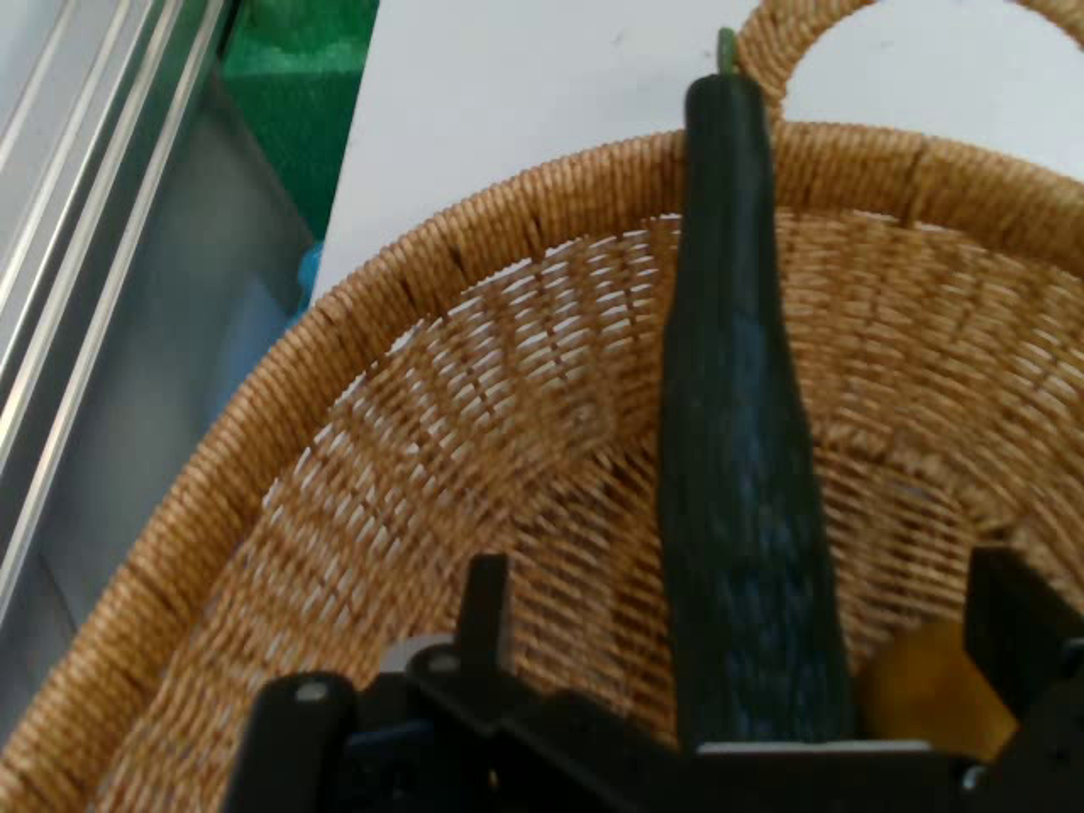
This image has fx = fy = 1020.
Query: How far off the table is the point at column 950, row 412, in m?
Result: about 0.03 meters
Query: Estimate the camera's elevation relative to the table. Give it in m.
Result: about 0.28 meters
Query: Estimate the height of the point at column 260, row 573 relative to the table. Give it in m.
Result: about 0.06 meters
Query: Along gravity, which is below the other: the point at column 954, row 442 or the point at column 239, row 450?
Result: the point at column 954, row 442
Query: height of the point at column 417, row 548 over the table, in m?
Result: about 0.03 meters
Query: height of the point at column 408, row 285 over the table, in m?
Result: about 0.09 meters
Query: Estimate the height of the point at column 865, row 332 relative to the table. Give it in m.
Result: about 0.04 meters
